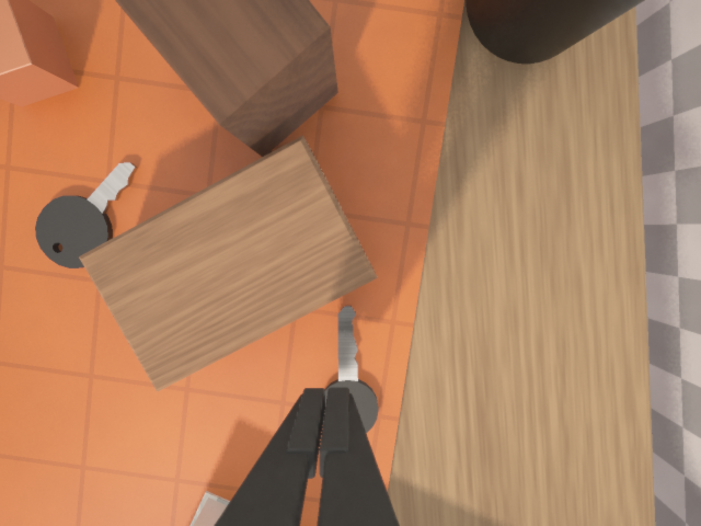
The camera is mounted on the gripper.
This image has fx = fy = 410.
[request] how far away is the block at pixel (x=229, y=264) from the camera in this shot
Answer in centimeters. Return JSON.
[reply] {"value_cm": 13.1}
[request] Give the depth of the key at pixel (x=351, y=370) relative to the camera. Answer in centimeters. Return JSON.
[reply] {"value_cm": 16.2}
[request] How much distance separates the camera from the spot at (x=404, y=93)? Answer in centimeters. Return JSON.
[reply] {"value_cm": 15.6}
[request] how far away is the spot at (x=698, y=386) from the camera in this shot
Answer in centimeters. Return JSON.
[reply] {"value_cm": 41.1}
